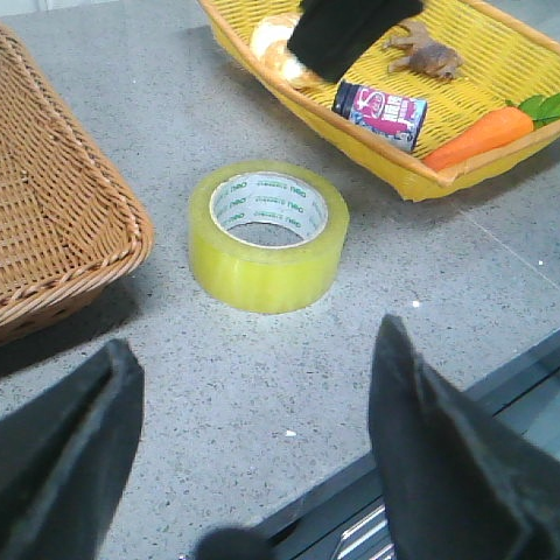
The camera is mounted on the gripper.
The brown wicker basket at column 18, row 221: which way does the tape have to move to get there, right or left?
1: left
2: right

1

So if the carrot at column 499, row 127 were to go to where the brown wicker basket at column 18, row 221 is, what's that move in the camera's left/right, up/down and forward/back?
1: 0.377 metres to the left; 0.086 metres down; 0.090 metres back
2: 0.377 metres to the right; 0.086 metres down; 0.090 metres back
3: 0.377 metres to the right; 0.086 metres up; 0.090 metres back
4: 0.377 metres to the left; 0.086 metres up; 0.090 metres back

1

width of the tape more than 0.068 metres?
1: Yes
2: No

1

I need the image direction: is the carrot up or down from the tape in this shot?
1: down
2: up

2

